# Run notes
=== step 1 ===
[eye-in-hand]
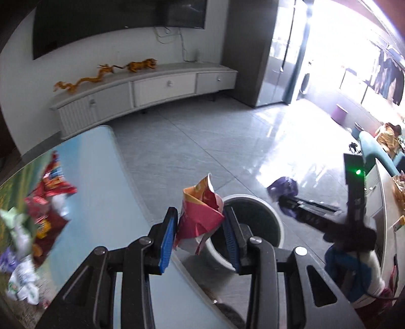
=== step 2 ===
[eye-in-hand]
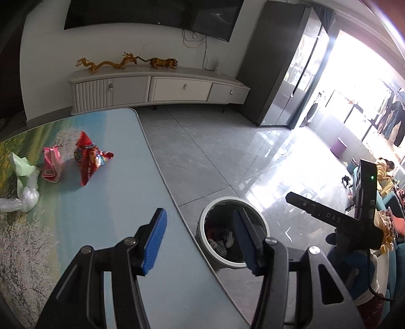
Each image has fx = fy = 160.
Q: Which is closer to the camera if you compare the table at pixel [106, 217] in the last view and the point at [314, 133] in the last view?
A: the table at pixel [106, 217] in the last view
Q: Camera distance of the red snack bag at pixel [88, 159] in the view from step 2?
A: 19.1 cm
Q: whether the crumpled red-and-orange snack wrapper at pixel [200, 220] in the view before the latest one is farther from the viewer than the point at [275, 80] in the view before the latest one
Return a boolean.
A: false
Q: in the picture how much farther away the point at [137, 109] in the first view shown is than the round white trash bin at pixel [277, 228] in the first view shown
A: 69.3 cm
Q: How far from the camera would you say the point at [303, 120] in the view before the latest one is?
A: 174.1 cm
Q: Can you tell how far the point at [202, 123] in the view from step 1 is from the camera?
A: 125.9 cm
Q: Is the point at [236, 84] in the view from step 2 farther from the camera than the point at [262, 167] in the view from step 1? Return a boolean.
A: true
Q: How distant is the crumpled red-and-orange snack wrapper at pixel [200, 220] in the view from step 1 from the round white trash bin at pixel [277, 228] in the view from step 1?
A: 42.4 cm
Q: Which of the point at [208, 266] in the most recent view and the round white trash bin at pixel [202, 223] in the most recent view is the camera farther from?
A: the round white trash bin at pixel [202, 223] in the most recent view
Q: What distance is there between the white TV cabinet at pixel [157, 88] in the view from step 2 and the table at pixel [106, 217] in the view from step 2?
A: 118.2 cm
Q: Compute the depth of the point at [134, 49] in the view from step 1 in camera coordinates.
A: 93.6 cm
